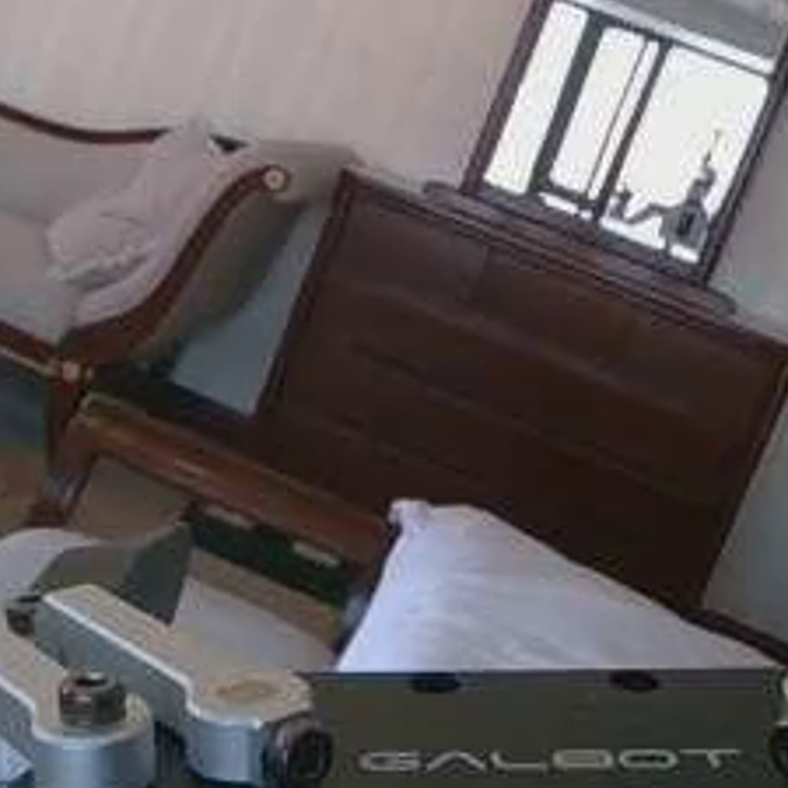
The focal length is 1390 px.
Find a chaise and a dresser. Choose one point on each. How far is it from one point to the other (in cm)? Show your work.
Chaise: at (71, 250), depth ≈ 337.2 cm
Dresser: at (555, 390), depth ≈ 326.0 cm
Offset in the image plane ≈ 121.4 cm
Depth offset = 337.2 - 326.0 = 11.2 cm
Straight-line distance = √(offset in the image plane² + depth offset²) = √(121.4² + 11.2²) = 121.9 cm
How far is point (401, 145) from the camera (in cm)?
376.4
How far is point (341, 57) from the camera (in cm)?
377.2
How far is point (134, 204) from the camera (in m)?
3.40
